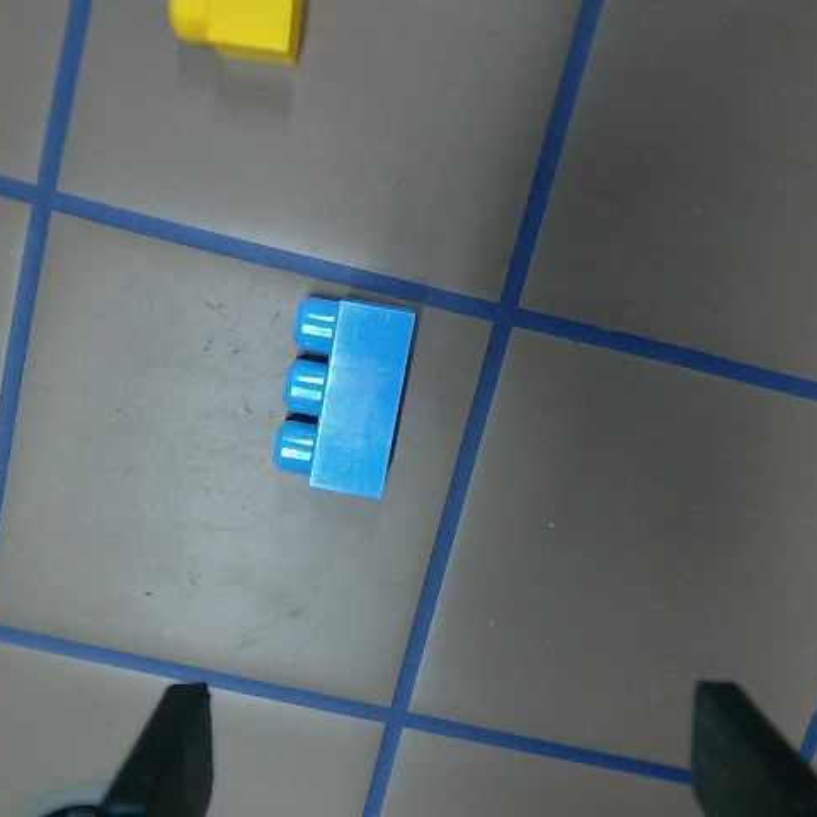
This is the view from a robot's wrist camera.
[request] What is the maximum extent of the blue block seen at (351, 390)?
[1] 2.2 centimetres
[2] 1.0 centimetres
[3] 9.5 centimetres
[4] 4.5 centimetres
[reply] 3
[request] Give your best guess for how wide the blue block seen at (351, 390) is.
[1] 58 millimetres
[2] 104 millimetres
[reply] 1
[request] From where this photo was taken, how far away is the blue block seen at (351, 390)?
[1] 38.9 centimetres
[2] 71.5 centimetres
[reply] 1
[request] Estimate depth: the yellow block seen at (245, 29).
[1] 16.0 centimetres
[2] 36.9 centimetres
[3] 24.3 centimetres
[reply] 2
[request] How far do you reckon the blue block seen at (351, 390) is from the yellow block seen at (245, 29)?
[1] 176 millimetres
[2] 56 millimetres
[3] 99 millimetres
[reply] 1
